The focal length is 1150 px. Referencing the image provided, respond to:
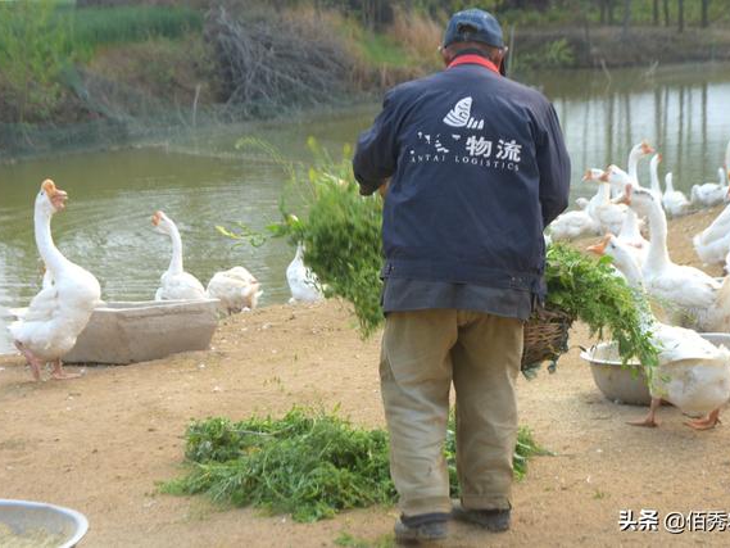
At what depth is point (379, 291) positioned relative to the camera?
556cm

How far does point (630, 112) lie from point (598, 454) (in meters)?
26.2

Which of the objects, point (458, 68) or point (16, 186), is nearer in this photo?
point (458, 68)

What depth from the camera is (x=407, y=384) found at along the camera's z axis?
4.90 m

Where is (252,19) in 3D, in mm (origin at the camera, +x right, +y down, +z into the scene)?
(-3489, -7852, 35593)

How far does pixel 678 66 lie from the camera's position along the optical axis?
4259 centimetres

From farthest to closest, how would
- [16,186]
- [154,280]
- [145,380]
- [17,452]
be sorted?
[16,186] > [154,280] > [145,380] > [17,452]

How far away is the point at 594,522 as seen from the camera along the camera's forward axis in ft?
17.3

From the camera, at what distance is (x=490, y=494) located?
16.8 feet

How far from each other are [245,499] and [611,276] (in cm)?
214

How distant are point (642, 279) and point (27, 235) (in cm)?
1306

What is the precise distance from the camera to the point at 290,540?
17.2 feet

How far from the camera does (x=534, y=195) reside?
15.8 ft

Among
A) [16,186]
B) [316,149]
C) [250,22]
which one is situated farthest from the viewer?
[250,22]

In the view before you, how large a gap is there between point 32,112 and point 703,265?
2227 centimetres

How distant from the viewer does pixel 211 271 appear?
1643 cm

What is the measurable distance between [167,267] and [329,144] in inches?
451

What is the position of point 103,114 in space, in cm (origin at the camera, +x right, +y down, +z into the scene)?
(-715, -435, 3151)

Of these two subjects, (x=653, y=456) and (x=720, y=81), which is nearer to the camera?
(x=653, y=456)

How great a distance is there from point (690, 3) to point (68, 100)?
34345mm

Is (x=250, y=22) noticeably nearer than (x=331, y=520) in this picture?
No

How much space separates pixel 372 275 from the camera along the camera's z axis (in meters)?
5.61

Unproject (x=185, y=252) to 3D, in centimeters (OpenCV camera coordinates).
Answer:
(-270, -33, 1734)
